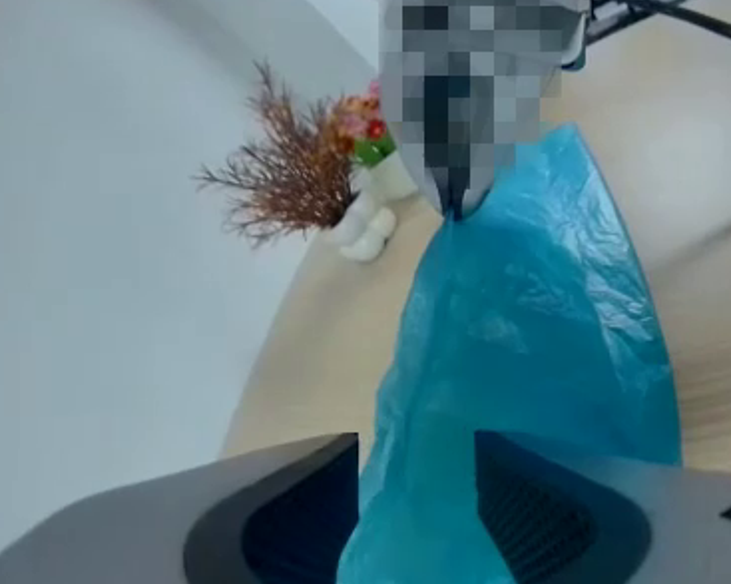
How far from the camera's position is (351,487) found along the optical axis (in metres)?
0.09

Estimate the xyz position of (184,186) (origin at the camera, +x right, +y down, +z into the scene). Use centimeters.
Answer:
(-40.9, -22.9, 61.7)

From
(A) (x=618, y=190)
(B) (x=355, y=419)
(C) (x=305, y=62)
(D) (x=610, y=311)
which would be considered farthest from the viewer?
(C) (x=305, y=62)

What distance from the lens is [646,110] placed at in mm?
197

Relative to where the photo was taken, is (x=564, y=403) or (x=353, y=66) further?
(x=353, y=66)

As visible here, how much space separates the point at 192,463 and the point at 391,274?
0.50 metres

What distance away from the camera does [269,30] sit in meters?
0.73

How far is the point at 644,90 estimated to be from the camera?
0.679ft

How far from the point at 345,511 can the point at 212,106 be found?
0.92 meters

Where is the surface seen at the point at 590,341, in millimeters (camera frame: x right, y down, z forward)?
(117, 28, 130)

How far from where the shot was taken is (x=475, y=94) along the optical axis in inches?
5.27

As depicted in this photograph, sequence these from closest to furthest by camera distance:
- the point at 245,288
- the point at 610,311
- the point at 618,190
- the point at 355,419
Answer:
the point at 610,311 → the point at 618,190 → the point at 355,419 → the point at 245,288

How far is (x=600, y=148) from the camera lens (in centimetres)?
22.8

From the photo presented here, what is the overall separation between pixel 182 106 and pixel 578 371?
92.2cm

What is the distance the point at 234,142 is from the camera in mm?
722

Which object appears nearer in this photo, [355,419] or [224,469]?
[224,469]

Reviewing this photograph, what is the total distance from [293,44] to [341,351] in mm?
910

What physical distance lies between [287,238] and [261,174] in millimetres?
378

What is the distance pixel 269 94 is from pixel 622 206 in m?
0.43

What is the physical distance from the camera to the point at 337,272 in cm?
54.5

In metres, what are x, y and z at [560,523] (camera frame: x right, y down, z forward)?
(0.039, 0.050, 0.047)

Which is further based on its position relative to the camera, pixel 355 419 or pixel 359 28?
pixel 359 28

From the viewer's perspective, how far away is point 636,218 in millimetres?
171
